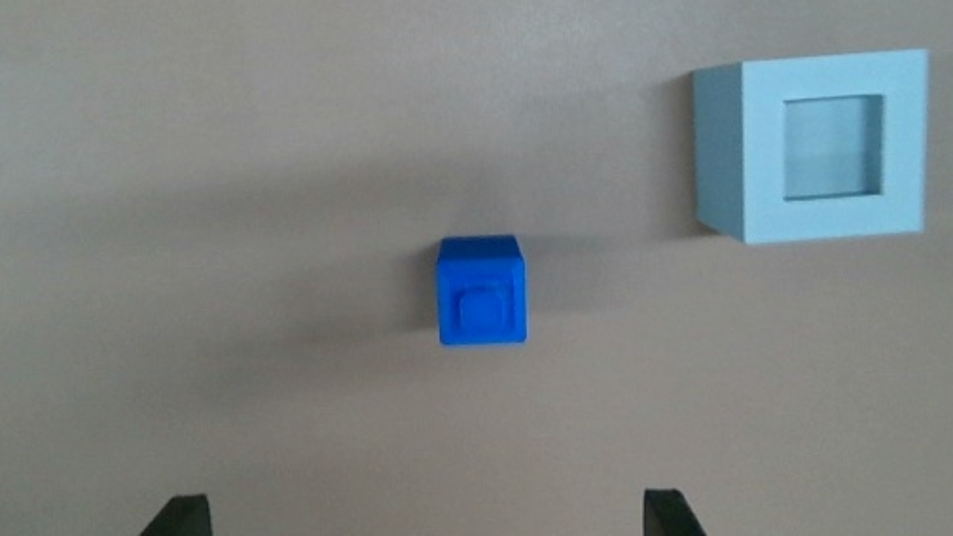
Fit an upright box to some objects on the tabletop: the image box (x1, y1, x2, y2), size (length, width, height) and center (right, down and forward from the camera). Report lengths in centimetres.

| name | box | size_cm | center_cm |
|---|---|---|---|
| light blue box | [693, 49, 928, 244] | [9.5, 8.8, 8.0] | [17.0, -6.5, 38.6] |
| blue cube | [436, 235, 527, 347] | [4.9, 4.4, 7.2] | [0.2, 0.8, 40.2] |

